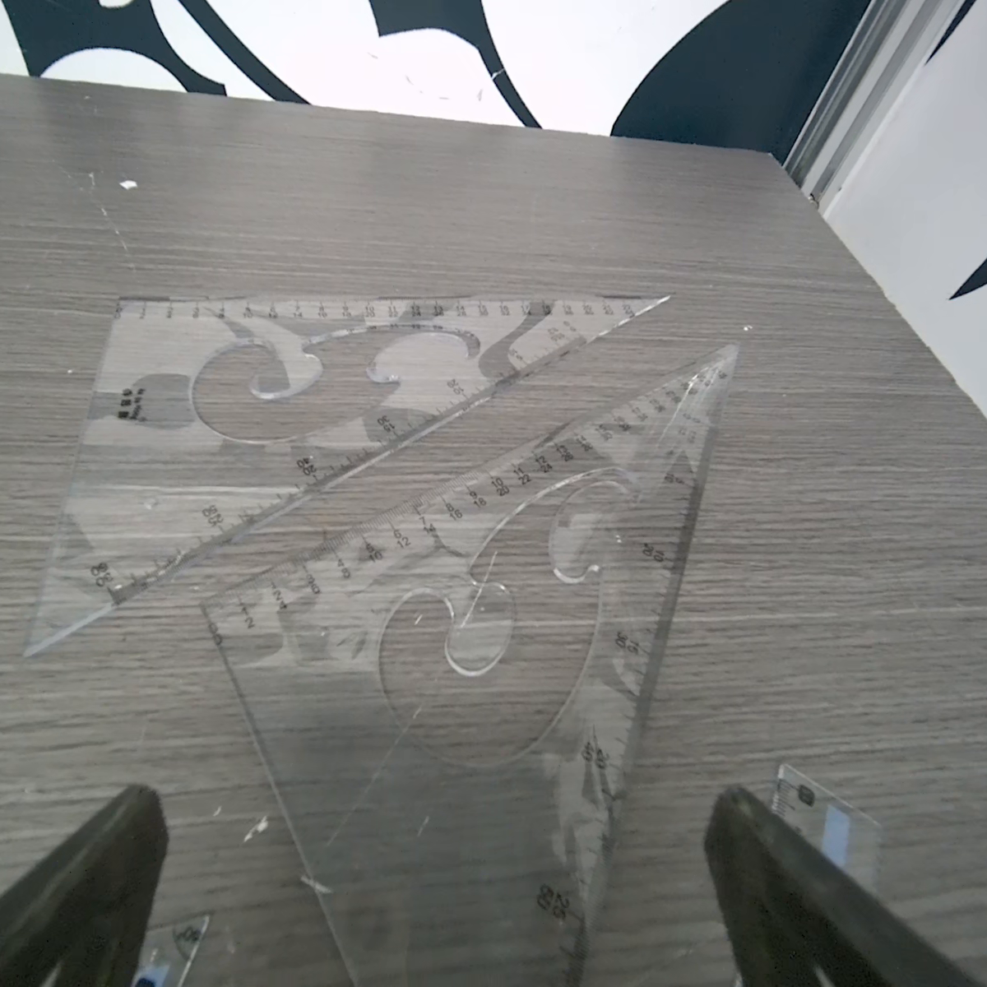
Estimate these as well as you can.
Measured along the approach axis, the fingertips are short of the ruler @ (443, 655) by 2 inches.
